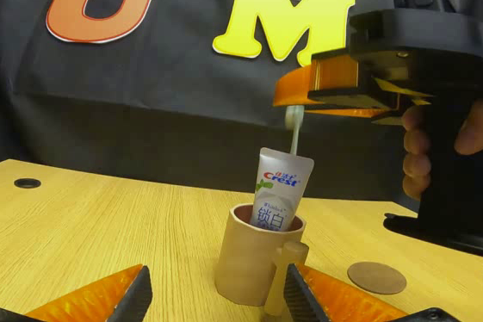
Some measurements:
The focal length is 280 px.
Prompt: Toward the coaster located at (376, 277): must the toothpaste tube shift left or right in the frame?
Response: right

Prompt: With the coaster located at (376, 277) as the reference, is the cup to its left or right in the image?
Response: left

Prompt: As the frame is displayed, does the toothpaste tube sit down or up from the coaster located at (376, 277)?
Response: up

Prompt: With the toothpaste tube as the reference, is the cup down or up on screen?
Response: down

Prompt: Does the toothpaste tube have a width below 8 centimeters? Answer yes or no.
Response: Yes

